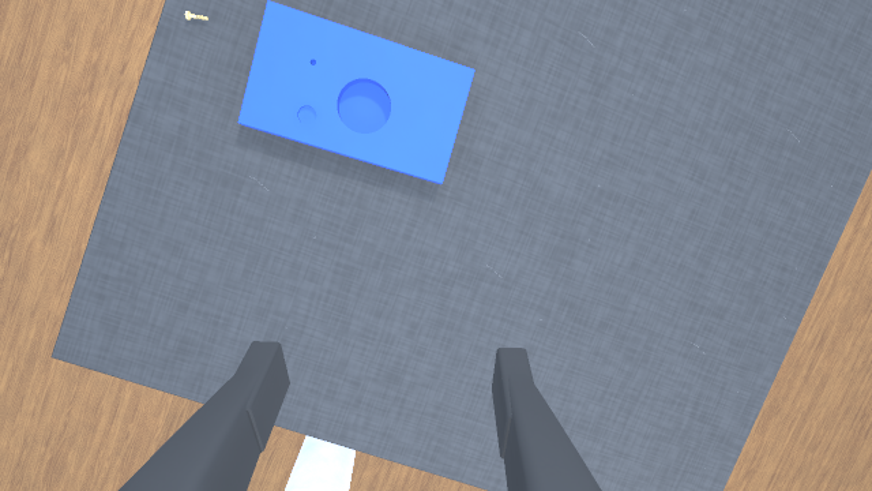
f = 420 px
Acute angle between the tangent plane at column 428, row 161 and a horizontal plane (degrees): 0
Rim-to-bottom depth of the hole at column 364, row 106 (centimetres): 1.3
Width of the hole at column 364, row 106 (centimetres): 4.9
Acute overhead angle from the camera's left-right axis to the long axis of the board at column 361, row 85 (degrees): 16
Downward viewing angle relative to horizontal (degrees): 82
